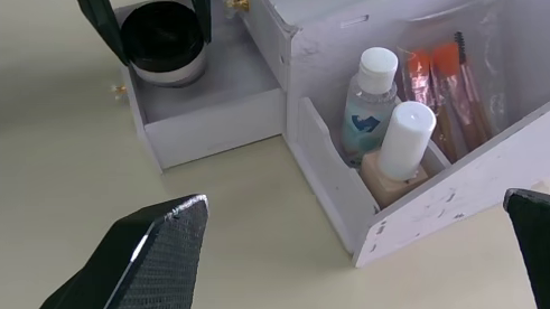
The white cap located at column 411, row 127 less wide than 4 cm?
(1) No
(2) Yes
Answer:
(2)
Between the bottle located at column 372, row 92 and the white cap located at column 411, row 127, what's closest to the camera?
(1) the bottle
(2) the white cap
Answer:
(2)
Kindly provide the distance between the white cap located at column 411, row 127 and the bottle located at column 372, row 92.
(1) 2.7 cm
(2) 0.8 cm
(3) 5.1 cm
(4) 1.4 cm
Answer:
(3)
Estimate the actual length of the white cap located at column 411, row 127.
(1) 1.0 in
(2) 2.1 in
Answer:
(2)
